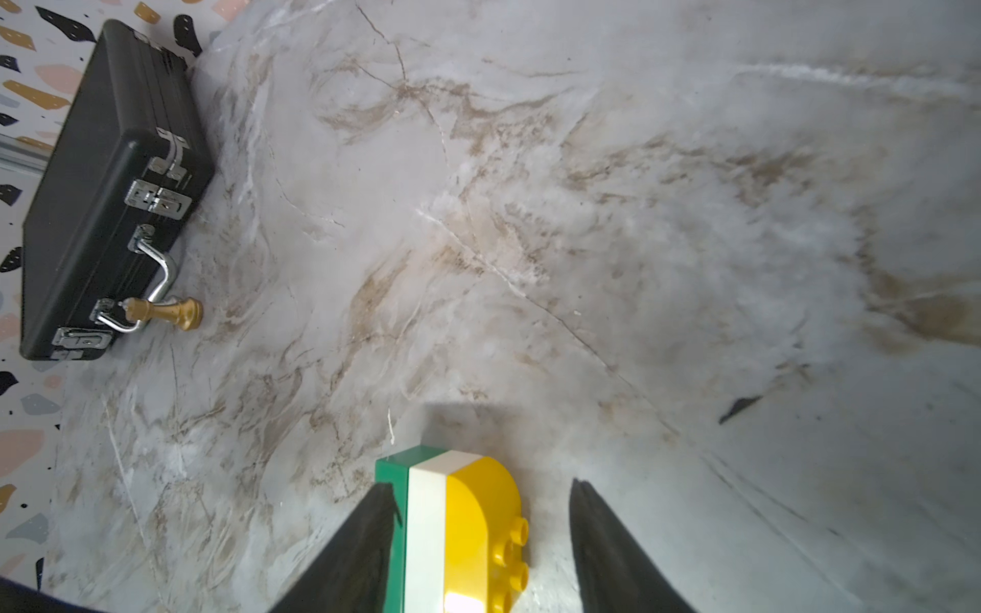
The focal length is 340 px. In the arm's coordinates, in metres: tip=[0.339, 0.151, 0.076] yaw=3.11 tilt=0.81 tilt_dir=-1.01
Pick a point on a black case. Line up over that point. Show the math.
Black case: pixel (131, 133)
Spot straight below the gripper: (557, 455)
Offset right in the picture ~ -0.334 m
Offset up in the picture ~ 0.212 m
Picture right, in the arm's axes = (cos(yaw), sin(yaw)) = (cos(3.11), sin(3.11)) = (-1.000, 0.032)
Picture up, in the arm's axes = (-sin(yaw), cos(yaw)) = (-0.032, -1.000)
Move = offset right * picture right + offset up * picture up = -0.334 * (-1.000, 0.032) + 0.212 * (-0.032, -1.000) = (0.327, -0.223) m
Target = tip + move = (0.339, 0.151) + (0.327, -0.223) = (0.666, -0.072) m
Distance to move = sqrt(0.327**2 + (-0.223)**2) = 0.396 m
Lined up before the move (within 0.02 m)? 0.396 >= 0.02, so no
